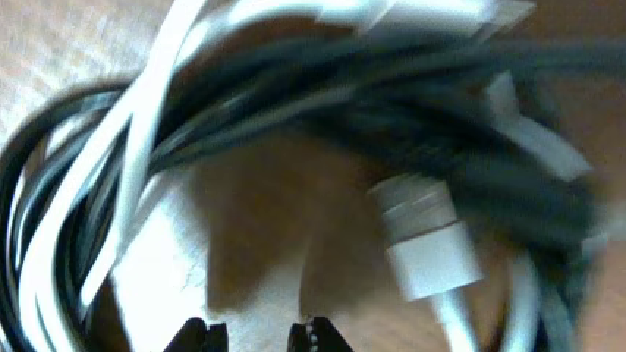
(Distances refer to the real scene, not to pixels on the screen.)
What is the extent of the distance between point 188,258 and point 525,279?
2.72 inches

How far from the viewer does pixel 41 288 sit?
0.084 meters

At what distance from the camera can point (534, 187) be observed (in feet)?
0.289

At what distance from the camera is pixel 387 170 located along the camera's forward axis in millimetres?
94

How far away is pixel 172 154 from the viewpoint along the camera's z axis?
0.083 metres

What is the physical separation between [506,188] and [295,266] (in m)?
0.042

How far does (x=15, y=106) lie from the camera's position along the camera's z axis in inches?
3.26

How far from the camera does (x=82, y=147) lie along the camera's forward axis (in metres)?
0.083

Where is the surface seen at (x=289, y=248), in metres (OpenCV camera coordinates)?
(-0.005, 0.015, 0.097)

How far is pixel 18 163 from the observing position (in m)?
0.085

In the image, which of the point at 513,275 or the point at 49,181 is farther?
the point at 513,275

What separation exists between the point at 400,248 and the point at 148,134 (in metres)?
0.053

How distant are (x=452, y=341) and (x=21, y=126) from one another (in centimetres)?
9.8

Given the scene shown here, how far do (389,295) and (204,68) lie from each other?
60 mm

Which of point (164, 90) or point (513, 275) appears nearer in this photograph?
point (164, 90)

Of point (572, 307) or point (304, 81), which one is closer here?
point (304, 81)

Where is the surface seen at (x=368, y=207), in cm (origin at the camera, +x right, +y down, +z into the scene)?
(1.1, 0.6, 9.6)

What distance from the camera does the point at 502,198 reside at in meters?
0.089

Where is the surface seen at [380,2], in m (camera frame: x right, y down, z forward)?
(0.011, -0.029, 0.082)

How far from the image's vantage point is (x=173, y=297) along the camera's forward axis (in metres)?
0.099

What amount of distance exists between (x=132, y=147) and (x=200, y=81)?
16mm
